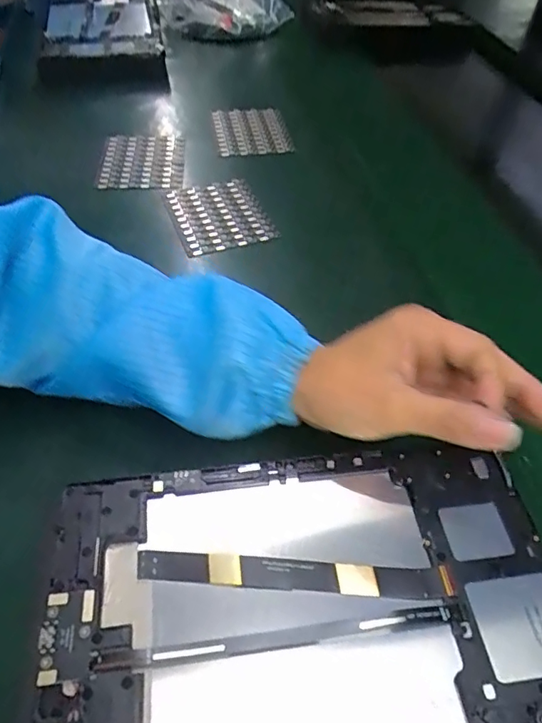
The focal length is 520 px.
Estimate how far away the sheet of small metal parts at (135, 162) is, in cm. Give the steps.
Edge pixels: (100, 163), (184, 163)
Actual size ~ 8.7 cm
Size in pixels = 184 - 100 = 84 px
Depth = focal length * actual size / size in pixels = 520 * 8.7 / 84 = 53.9 cm
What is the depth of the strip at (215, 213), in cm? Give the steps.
Edge pixels: (165, 196), (278, 236)
Actual size ~ 11.3 cm
Size in pixels = sqrt((278 - 165)**2 + (236 - 196)**2) = 120 px
Depth = focal length * actual size / size in pixels = 520 * 11.3 / 120 = 49.0 cm
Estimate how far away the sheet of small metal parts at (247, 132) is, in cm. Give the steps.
Edge pixels: (215, 135), (288, 131)
Actual size ~ 8.5 cm
Size in pixels = sqrt((288 - 215)**2 + (135 - 131)**2) = 73 px
Depth = focal length * actual size / size in pixels = 520 * 8.5 / 73 = 60.5 cm
